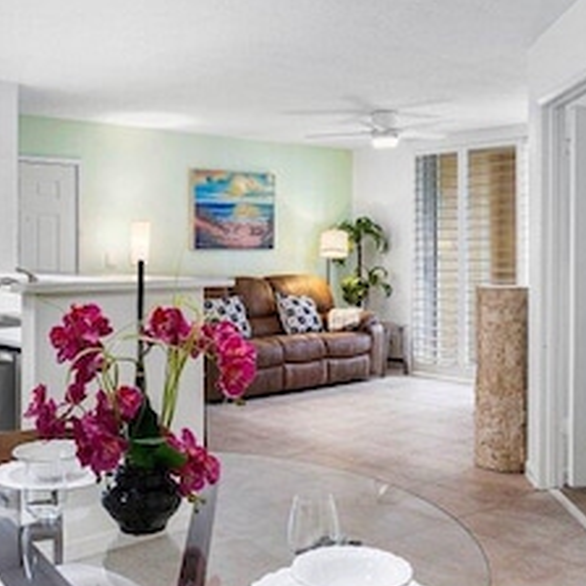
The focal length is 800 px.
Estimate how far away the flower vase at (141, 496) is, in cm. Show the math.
Endpoints: (101, 500), (181, 500)
Physical span ≈ 16.4 cm
Apparent span = 181 − 101 = 80 px
Distance from the camera = focal length × physical span ÷ apparent span = 800 × 16.4 ÷ 80 = 164.0 cm
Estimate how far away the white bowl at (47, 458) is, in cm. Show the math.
Endpoints: (14, 460), (79, 460)
Physical span ≈ 17.2 cm
Apparent span = 79 − 14 = 65 px
Distance from the camera = focal length × physical span ÷ apparent span = 800 × 17.2 ÷ 65 = 211.7 cm
